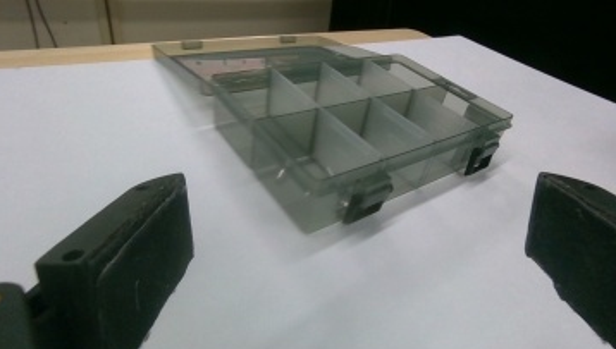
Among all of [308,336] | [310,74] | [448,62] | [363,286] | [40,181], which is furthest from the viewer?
[448,62]

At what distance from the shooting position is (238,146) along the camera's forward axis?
25.0 cm

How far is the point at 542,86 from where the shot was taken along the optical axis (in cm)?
47.4

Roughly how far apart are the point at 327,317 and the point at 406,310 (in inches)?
1.56

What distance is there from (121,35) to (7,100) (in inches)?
49.24

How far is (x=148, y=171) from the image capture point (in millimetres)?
229

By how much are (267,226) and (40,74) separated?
23.0cm

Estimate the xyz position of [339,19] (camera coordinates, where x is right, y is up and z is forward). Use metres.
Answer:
(0.120, 0.579, 1.371)

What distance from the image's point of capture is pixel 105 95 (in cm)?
28.9

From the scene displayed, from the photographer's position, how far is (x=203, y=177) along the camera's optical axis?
0.761ft

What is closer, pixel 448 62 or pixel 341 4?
pixel 448 62

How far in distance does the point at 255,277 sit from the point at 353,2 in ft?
4.353

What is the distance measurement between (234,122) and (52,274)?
7.52 inches

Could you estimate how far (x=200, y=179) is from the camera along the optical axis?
0.231 meters

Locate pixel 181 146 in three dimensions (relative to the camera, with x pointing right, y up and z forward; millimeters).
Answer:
(-85, 19, 254)

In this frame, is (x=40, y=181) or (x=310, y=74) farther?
(x=310, y=74)

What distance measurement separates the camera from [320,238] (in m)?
0.207

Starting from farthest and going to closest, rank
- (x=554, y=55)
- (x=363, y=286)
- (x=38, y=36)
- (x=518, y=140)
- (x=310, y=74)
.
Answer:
(x=38, y=36), (x=554, y=55), (x=518, y=140), (x=310, y=74), (x=363, y=286)

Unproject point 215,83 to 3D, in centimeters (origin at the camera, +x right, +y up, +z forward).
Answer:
(-6.2, 6.2, 25.2)

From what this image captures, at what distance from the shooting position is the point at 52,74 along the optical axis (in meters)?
0.297

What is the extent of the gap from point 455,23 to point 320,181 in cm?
109.4

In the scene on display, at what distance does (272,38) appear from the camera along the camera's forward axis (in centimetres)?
43.1
